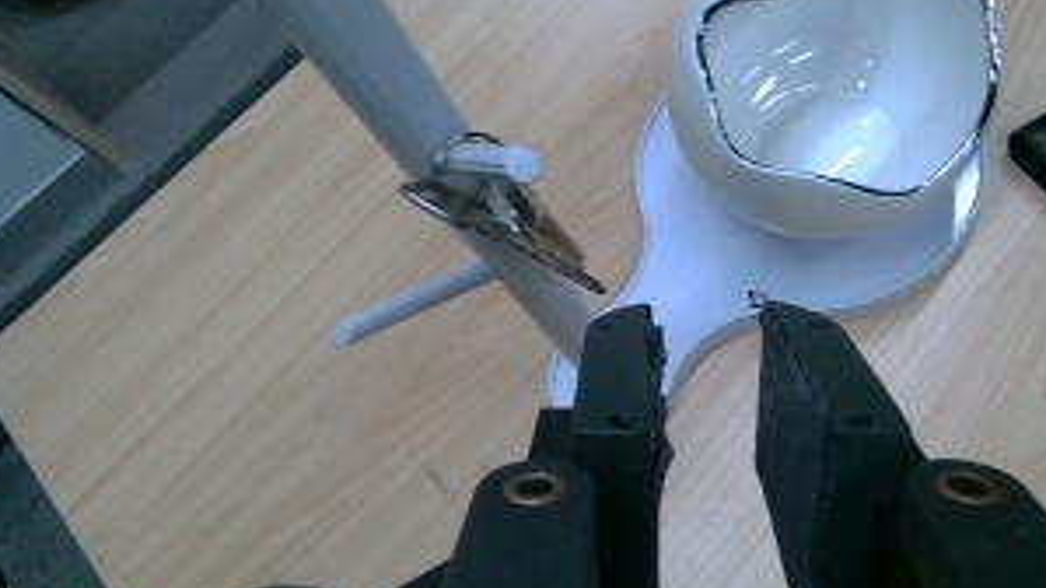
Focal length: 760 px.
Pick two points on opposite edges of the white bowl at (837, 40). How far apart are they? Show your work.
Real size: about 13.1 cm
Opposite edges: (673, 73), (998, 73)
Apparent size = 998 - 673 = 325 px
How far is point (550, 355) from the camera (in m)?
0.371
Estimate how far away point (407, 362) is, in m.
0.385
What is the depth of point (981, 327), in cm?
33.4
